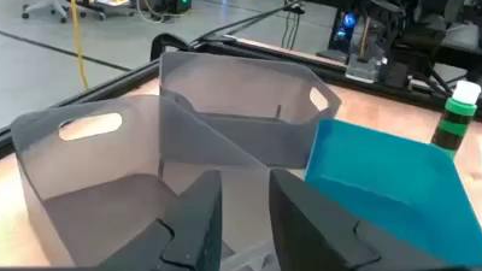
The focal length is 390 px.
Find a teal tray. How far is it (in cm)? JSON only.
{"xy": [387, 175], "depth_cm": 40.6}
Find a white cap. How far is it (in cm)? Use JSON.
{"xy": [466, 90], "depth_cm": 40.0}
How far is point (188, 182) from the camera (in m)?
0.353
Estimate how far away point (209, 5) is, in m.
5.379
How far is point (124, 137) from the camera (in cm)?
35.9
